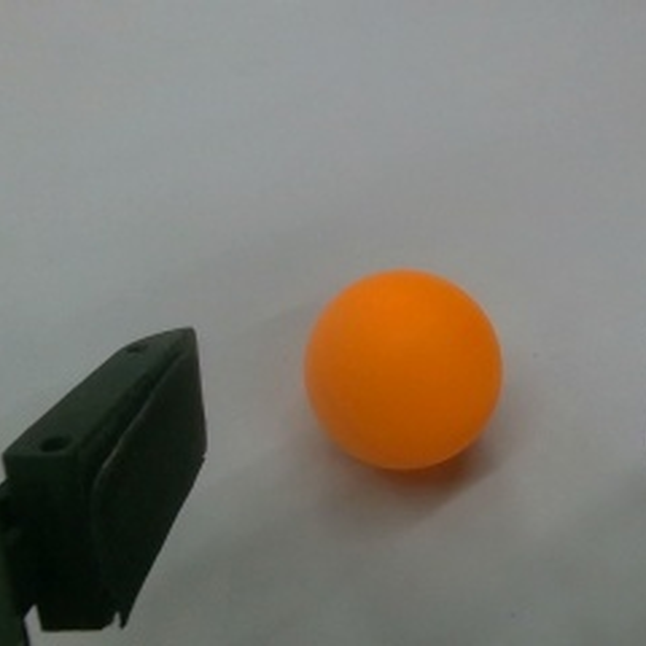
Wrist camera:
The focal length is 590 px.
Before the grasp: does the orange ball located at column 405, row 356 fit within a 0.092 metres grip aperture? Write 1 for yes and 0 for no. 1
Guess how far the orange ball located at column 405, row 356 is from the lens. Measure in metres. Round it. Approximately 0.11 metres.
